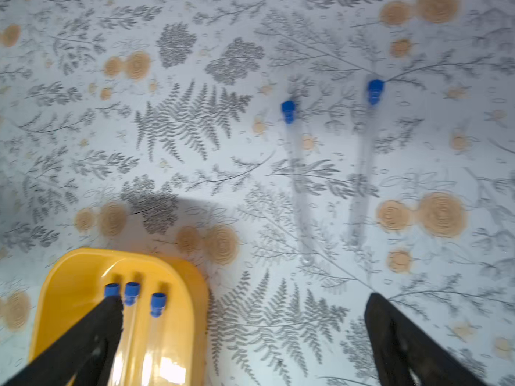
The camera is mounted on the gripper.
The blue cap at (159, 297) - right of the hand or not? No
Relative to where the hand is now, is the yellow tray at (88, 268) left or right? Hmm, left.
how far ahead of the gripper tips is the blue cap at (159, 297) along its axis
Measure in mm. 114 millimetres along the approach axis.
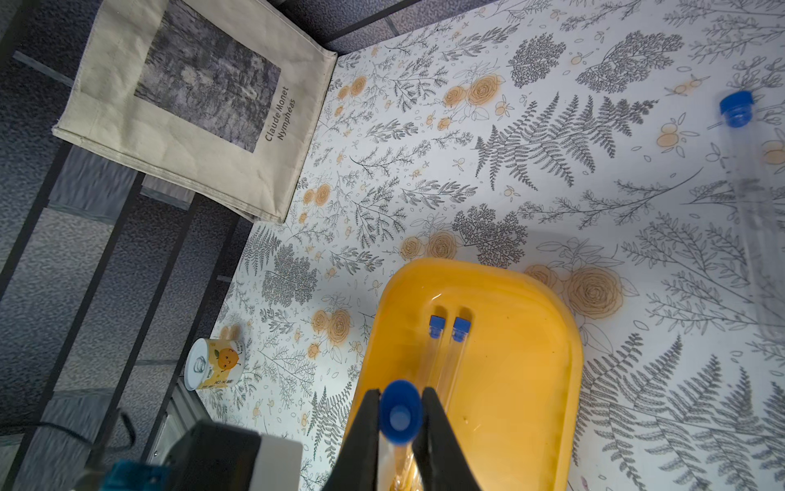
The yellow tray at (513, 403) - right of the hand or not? Yes
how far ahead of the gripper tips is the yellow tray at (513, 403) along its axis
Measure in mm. 91 millimetres along the approach axis.
